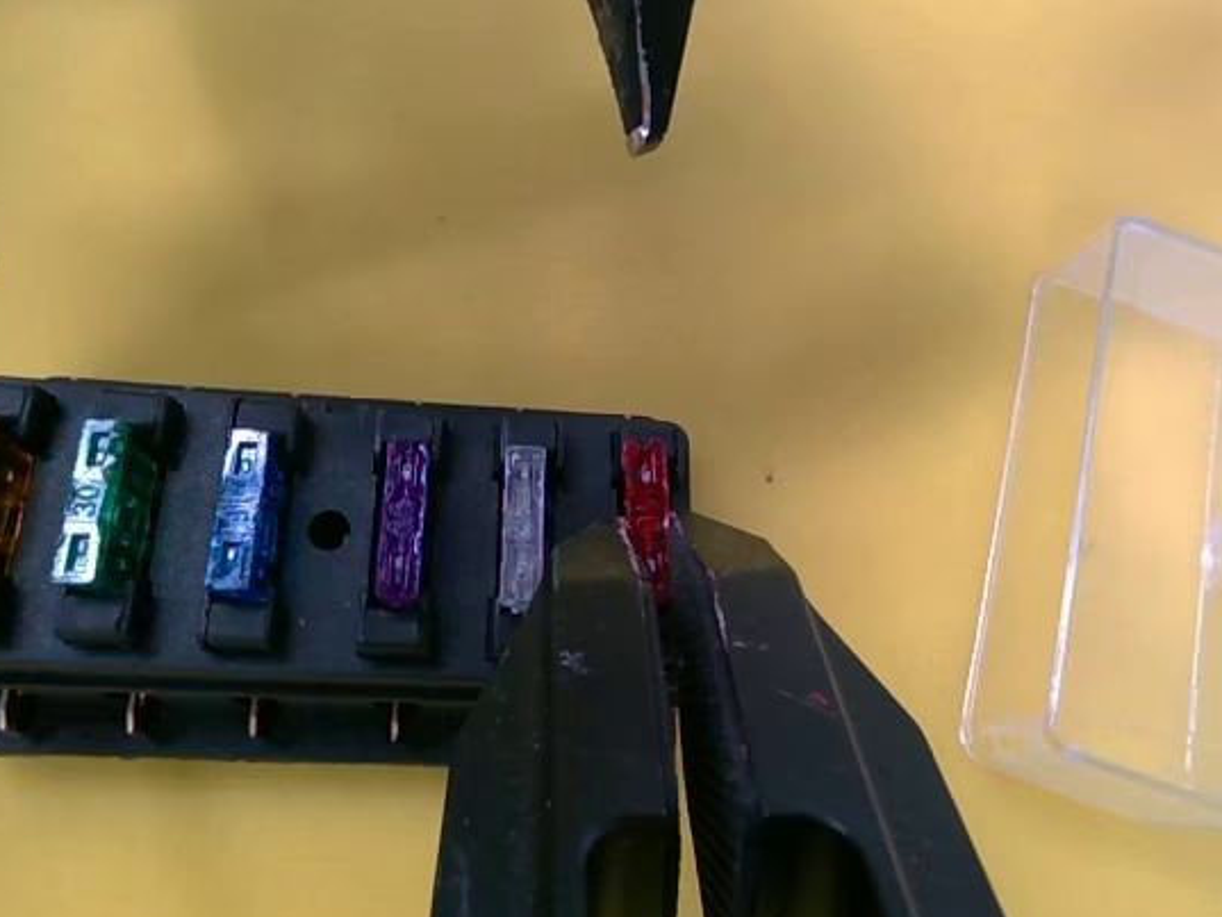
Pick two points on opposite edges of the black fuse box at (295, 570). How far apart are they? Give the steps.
Physical size ≈ 4.6 cm
Opposite edges: (290, 758), (300, 396)
Apparent size = √((300 - 290)² + (758 - 396)²) = 362 px
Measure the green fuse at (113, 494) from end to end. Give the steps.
Physical size ≈ 2.0 cm
Opposite edges: (93, 593), (129, 424)
Apparent size = √((129 - 93)² + (593 - 424)²) = 173 px
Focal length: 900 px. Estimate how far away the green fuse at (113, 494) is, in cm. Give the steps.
Depth = focal length × physical size / apparent size = 900 × 2.0 / 173 = 10.4 cm
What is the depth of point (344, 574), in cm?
10.8
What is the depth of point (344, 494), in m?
0.11
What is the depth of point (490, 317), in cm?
14.9
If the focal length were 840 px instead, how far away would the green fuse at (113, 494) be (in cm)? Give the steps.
Depth = focal length × physical size / apparent size = 840 × 2.0 / 173 = 9.7 cm
